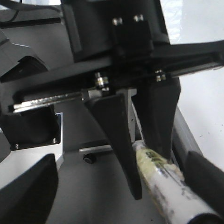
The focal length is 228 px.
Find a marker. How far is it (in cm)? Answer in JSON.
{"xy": [167, 186], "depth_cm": 10.2}
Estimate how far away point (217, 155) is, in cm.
29.0
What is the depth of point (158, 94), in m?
0.154
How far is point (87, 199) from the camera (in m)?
1.150
